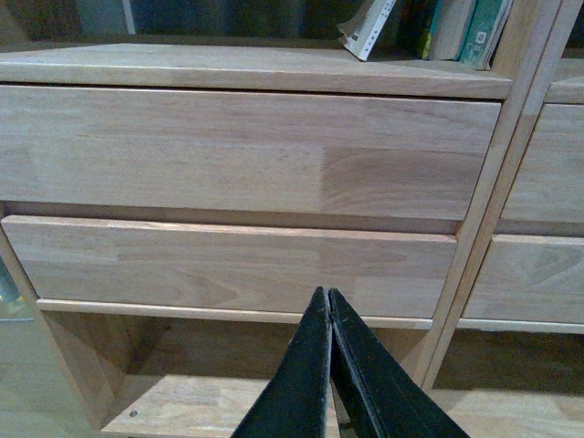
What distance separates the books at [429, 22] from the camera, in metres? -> 0.412 m
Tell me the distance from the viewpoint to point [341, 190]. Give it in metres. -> 0.397 m
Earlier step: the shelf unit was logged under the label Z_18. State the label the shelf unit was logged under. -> Z_18
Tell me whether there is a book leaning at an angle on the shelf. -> Yes, a book with a pale cover is leaning on the shelf.
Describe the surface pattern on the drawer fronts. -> light wood grain
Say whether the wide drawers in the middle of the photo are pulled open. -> No, the drawers are closed.
